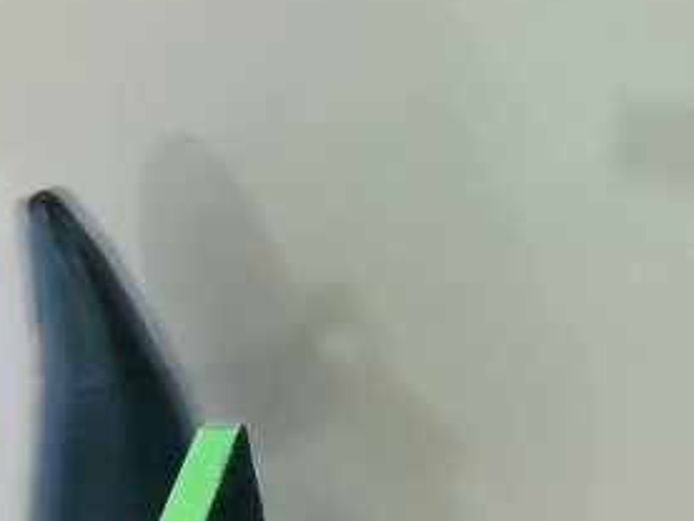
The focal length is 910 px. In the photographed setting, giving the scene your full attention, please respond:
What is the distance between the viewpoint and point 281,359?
1.370 ft

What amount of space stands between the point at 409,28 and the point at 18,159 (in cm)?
23.0

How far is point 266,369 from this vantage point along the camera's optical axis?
423mm

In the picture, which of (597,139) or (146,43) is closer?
(597,139)

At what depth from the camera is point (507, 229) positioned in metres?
0.352

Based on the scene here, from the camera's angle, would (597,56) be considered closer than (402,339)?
Yes

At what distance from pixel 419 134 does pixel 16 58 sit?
0.223 m

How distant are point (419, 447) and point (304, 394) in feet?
0.193

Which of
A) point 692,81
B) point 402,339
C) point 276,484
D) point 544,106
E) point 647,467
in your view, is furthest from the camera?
point 276,484

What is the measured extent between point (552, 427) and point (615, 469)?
0.106 ft

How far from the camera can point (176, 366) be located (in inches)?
17.62

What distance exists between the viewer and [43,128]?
443 millimetres

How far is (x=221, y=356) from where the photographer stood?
432 millimetres

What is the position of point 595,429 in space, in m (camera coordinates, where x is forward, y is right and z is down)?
(0.361, 0.100, 0.071)

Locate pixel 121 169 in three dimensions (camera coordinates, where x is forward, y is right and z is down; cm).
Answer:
(42.7, -10.9, -4.2)

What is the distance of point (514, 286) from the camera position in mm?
358

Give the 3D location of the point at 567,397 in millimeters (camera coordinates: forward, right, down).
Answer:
(362, 89, 57)

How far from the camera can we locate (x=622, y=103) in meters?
0.318

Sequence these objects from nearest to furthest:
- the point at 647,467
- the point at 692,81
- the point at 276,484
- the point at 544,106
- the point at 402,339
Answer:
the point at 692,81 → the point at 544,106 → the point at 647,467 → the point at 402,339 → the point at 276,484

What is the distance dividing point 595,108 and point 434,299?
0.342 ft

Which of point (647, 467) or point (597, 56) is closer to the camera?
point (597, 56)

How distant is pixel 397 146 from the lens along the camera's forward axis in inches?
14.27

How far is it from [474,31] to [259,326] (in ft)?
0.554
